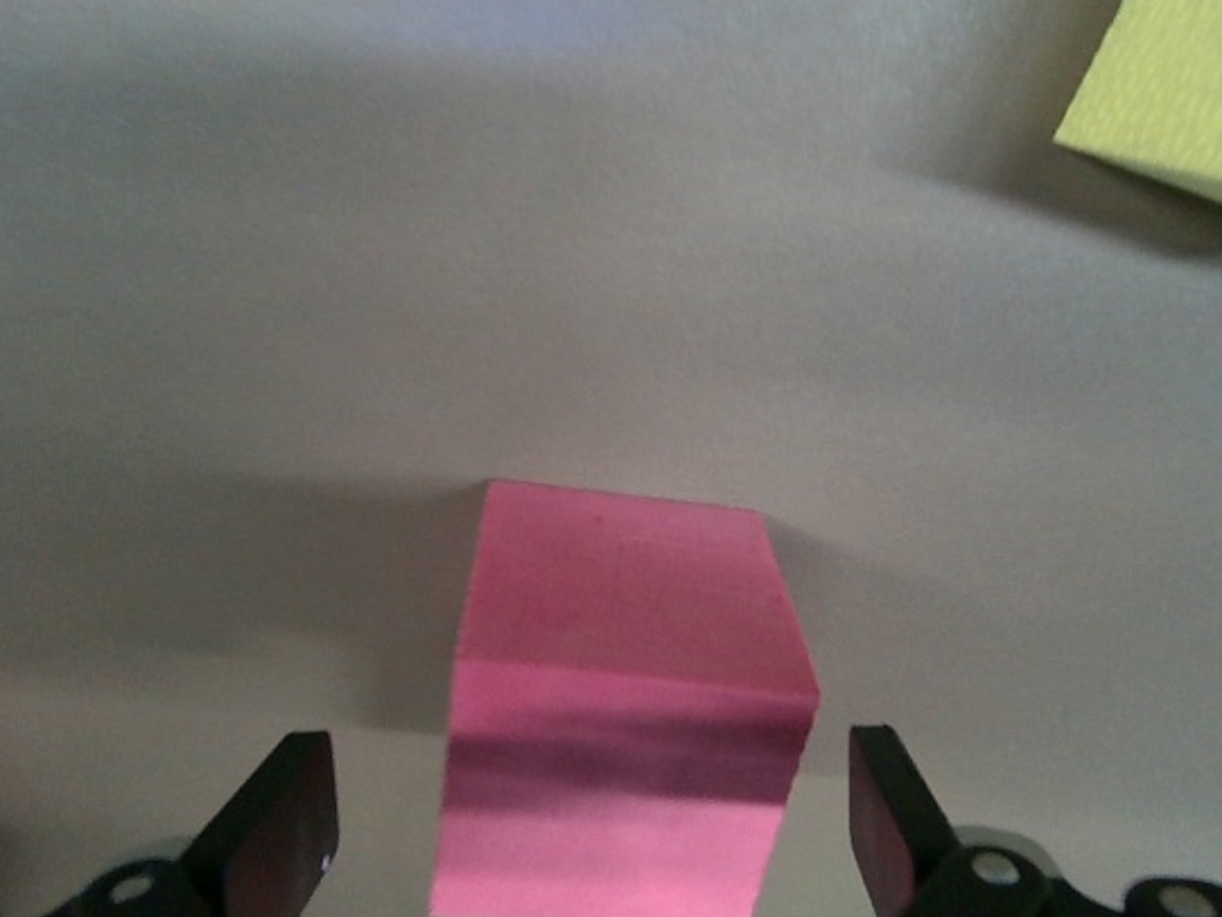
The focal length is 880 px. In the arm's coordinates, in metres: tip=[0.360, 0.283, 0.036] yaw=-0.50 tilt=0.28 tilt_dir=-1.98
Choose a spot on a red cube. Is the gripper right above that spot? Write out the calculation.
Red cube: pixel (613, 701)
Going straight down, the gripper lands at: (593, 739)
Gap right in the picture ≈ 0.004 m
Gap up in the picture ≈ 0.024 m
Picture right, in the arm's axes = (cos(yaw), sin(yaw)) = (cos(-0.50), sin(-0.50)) = (0.878, -0.479)
Picture up, in the arm's axes = (-sin(yaw), cos(yaw)) = (0.479, 0.878)
Move = gap right × picture right + gap up × picture up = 0.004 × (0.878, -0.479) + 0.024 × (0.479, 0.878) = (0.015, 0.019) m
Goal = tip + move = (0.360, 0.283) + (0.015, 0.019) = (0.375, 0.302) m
Length of the move = √(0.015² + 0.019²) = 0.024 m
Lined up (within 0.02 m)? 0.024 ≥ 0.02, so no
